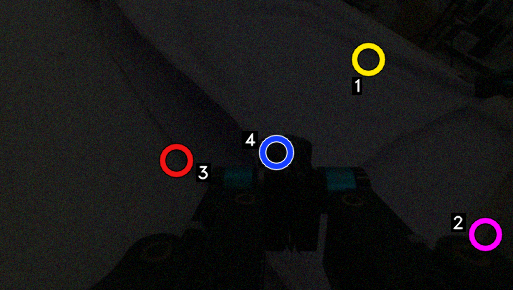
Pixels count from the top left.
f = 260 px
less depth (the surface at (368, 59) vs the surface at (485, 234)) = surface at (485, 234)
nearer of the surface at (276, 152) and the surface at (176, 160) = surface at (276, 152)
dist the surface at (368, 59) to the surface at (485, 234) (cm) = 23.9
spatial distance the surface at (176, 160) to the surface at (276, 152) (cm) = 8.6
